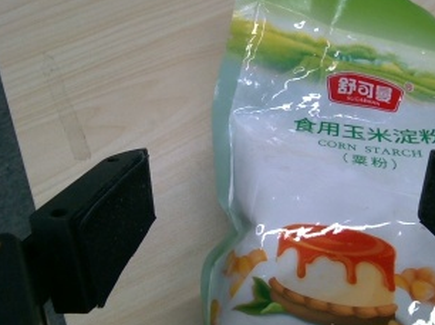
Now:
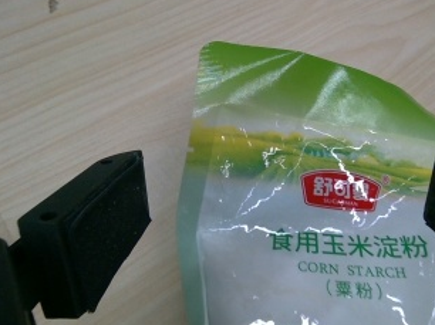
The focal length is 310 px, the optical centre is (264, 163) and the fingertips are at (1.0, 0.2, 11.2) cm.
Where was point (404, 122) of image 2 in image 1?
[429, 38]
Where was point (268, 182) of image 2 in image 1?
[296, 78]
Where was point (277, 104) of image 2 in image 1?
[308, 9]
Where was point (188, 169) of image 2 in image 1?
[226, 55]
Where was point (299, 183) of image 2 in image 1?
[324, 83]
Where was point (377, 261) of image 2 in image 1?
[394, 145]
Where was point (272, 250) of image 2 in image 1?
[295, 130]
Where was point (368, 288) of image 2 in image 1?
[384, 161]
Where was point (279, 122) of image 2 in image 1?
[309, 26]
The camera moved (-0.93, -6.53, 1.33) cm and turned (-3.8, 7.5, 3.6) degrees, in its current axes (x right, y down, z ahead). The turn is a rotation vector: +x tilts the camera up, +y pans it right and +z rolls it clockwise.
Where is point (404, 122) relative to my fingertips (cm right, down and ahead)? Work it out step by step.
Match in image 1: (429, 38)
Lens distortion: small
With the camera's turn undone = (429, 38) rotated by (3.8, -7.5, -3.6) degrees = (376, 13)
Parallax in y = 13 - 122 = -109 px
Pixels from centre = 13 - 163 = -150 px
Depth = (focal length * move down - pixels from centre * move ahead) / parallax = (310 * (-6.53) - (-150) * 1.33) / (-109) = (-2024.3 - (-199.5)) / (-109) = -1824.8 / (-109) = 16.7 cm
Right of the camera = (x - centre x) * depth / focal length = (404 - 264) * 16.7 / 310 = 7.5 cm
Down from the camera = (y - centre y) * depth / focal length = (122 - 163) * 16.7 / 310 = -2.2 cm
From the fingertips = (right, down, depth) - fingertips = (7.5, -2.2, 16.7) - (1.0, 0.2, 11.2) = (6.5, -2.4, 5.5) cm
Between the fingers? no
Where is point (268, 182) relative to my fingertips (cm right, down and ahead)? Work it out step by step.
Match in image 1: (296, 78)
Lens distortion: small
With the camera's turn undone = (296, 78) rotated by (3.8, -7.5, -3.6) degrees = (249, 55)
Parallax in y = 55 - 182 = -127 px
Pixels from centre = 55 - 163 = -108 px
Depth = (focal length * move down - pixels from centre * move ahead) / parallax = (310 * (-6.53) - (-108) * 1.33) / (-127) = (-2024.3 - (-143.64)) / (-127) = -1880.66 / (-127) = 14.8 cm
Right of the camera = (x - centre x) * depth / focal length = (268 - 264) * 14.8 / 310 = 0.2 cm
Down from the camera = (y - centre y) * depth / focal length = (182 - 163) * 14.8 / 310 = 0.9 cm
From the fingertips = (right, down, depth) - fingertips = (0.2, 0.9, 14.8) - (1.0, 0.2, 11.2) = (-0.8, 0.7, 3.6) cm
Between the fingers? no
